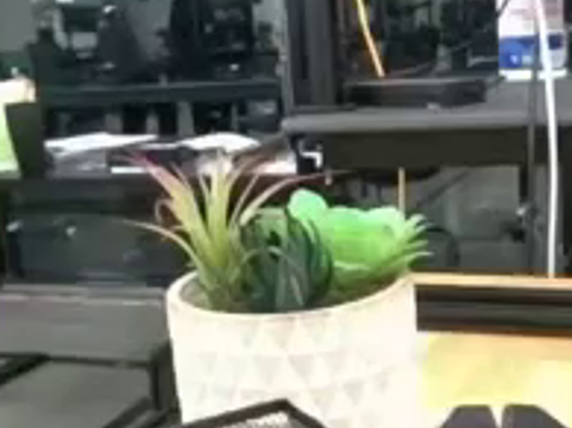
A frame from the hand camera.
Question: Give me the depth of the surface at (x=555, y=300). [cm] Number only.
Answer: 79.8

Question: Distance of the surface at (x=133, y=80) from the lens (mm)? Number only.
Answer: 3917

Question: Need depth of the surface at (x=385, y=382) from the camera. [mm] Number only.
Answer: 471

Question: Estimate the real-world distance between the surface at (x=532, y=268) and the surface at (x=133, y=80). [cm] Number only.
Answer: 299.6

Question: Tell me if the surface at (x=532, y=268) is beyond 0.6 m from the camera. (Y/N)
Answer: Y

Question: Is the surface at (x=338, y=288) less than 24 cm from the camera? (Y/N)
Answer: N

